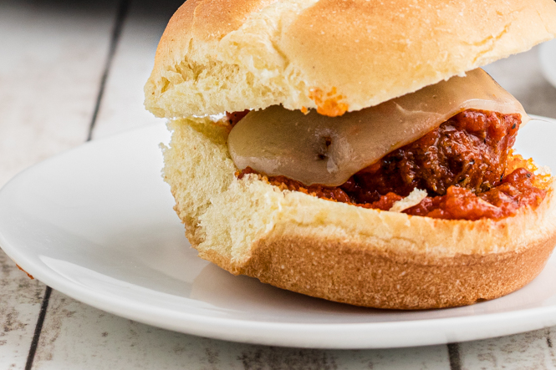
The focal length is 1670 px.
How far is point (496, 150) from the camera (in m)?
0.36
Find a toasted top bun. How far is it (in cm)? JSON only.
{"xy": [341, 36], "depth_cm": 32.8}
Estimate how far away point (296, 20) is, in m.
0.34
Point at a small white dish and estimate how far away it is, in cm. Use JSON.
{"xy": [176, 290], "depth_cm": 34.1}
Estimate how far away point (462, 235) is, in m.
0.33
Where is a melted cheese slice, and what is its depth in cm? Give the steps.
Position in the image: (357, 130)
Edge pixels: (232, 160), (513, 97)
Size in pixels = sqrt((513 - 232)^2 + (160 - 97)^2) = 288 px
Real size ≈ 5.9 cm
Distance from the camera = focal length * real size / size in pixels = 1670 * 5.9 / 288 = 34.2 cm
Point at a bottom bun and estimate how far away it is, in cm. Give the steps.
Position in the image: (350, 235)
Edge pixels: (175, 200), (537, 272)
Size in pixels = sqrt((537 - 175)^2 + (272 - 200)^2) = 369 px
Real size ≈ 7.3 cm
Distance from the camera = focal length * real size / size in pixels = 1670 * 7.3 / 369 = 33.0 cm
